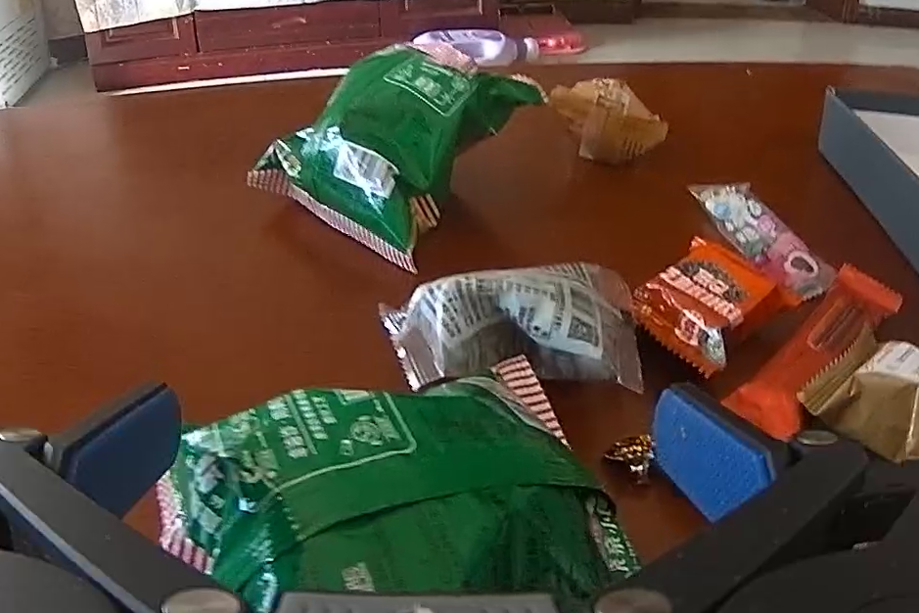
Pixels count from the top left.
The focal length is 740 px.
Select true or false: the brown pouch near [892, 400] is to the left of the small gold candy near [632, 453].
(A) true
(B) false
B

If the camera faces along -z, as in OpenGL, which would have the larger z coordinate, the grey printed pouch near [520, 321] or the tan wrapped snack?
(A) the tan wrapped snack
(B) the grey printed pouch
B

Quick one: tapping the long orange bar to move it farther from the grey printed pouch near [520, 321]. right or left side, as seen in the image?
(A) right
(B) left
B

Would `dist(the tan wrapped snack) > dist(the brown pouch near [892, 400])` evaluate to true, with dist measured from the camera?
(A) no
(B) yes
B

Is pulling the long orange bar to the right in the photo a way to move it away from the grey printed pouch near [520, 321]?
(A) no
(B) yes
B

If a tool must reach the brown pouch near [892, 400] from the side facing the tan wrapped snack, is that left or right, from the camera's view?
(A) left
(B) right
A

